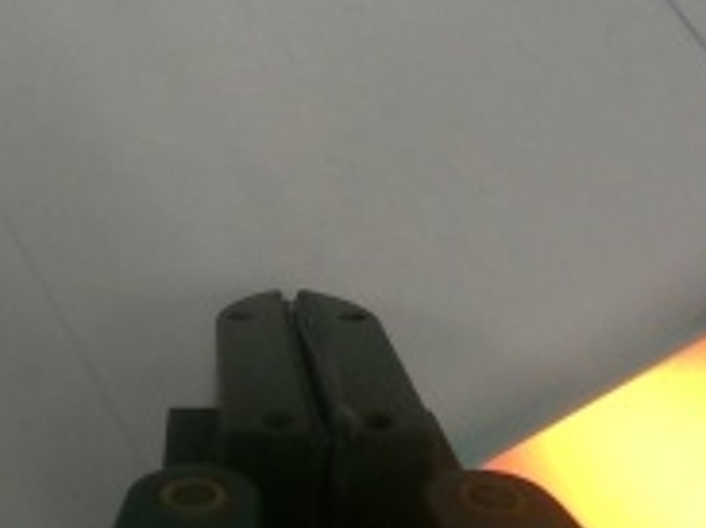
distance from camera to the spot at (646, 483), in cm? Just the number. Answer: 9.5
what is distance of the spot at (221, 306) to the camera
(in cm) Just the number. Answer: 11.0
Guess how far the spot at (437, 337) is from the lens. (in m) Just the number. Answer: 0.106
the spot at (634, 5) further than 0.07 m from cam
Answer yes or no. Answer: Yes.
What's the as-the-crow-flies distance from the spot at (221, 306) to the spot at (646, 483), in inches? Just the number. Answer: 2.1
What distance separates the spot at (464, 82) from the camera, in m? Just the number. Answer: 0.117
